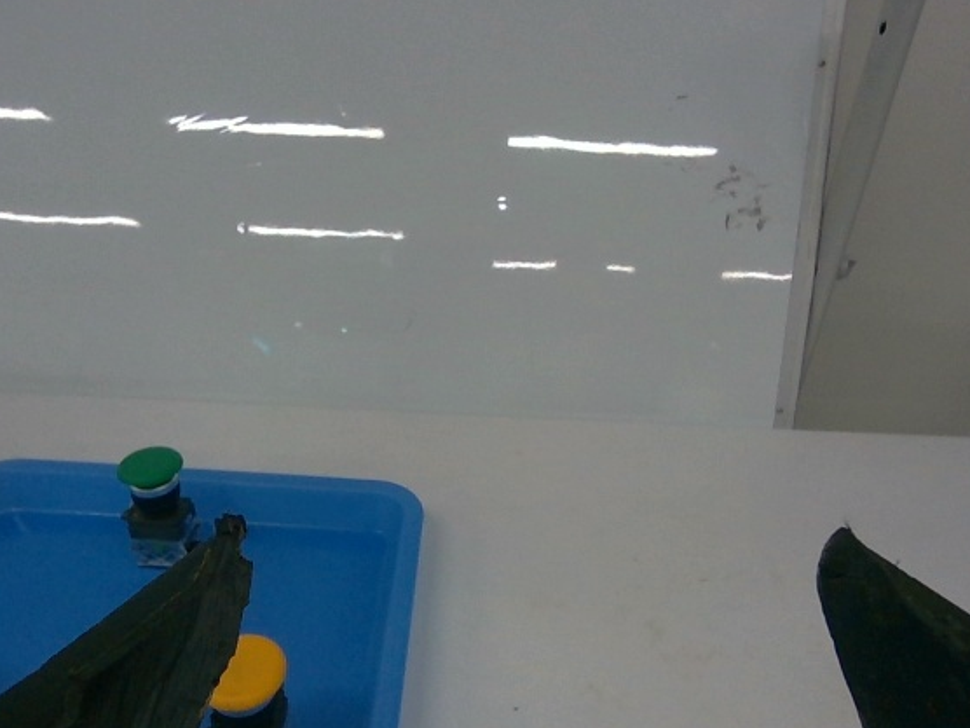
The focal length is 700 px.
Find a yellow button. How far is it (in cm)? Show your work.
Position in the image: (246, 671)
Edge pixels: (235, 717), (271, 639)
Apparent size = √((271 - 235)² + (717 - 639)²) = 86 px
Real size ≈ 3.5 cm
Depth = focal length · real size / apparent size = 700 · 3.5 / 86 = 28.5 cm
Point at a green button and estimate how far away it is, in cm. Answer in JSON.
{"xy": [150, 470], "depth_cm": 42.1}
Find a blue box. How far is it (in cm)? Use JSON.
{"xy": [398, 627], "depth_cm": 38.8}
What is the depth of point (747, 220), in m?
0.636
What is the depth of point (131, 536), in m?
0.438
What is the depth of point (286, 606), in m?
0.429
